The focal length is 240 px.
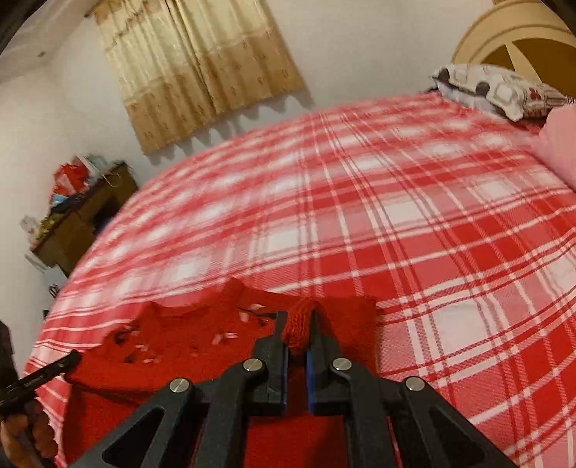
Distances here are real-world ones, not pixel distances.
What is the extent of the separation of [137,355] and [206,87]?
1.67 m

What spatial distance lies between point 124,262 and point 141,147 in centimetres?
152.9

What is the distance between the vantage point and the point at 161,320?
265mm

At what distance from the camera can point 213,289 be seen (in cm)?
28.6

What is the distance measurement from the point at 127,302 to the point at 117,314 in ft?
0.10

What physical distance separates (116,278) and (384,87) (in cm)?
184.2

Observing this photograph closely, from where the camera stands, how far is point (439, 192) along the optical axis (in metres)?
0.28

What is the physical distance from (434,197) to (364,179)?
0.12m

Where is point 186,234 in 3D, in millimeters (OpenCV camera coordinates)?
(-199, -2, 438)

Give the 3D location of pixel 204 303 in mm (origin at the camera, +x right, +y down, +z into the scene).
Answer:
(-101, 82, 265)

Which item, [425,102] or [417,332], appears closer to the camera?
[417,332]

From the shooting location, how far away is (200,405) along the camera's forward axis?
0.06 metres

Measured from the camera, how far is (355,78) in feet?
4.47

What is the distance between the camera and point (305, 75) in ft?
4.49

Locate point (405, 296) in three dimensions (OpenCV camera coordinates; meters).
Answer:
(0.108, 0.056, 0.194)

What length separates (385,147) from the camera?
44.5 centimetres

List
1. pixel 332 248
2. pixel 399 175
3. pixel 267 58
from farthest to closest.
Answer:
pixel 267 58
pixel 399 175
pixel 332 248

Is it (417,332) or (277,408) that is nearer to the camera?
(277,408)

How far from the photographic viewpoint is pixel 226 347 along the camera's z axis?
0.20 meters

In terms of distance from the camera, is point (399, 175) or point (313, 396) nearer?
point (313, 396)

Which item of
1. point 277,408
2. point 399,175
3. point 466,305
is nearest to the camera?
point 277,408

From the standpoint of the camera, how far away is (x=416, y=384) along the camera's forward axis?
56 mm

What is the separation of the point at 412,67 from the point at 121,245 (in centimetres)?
198.9
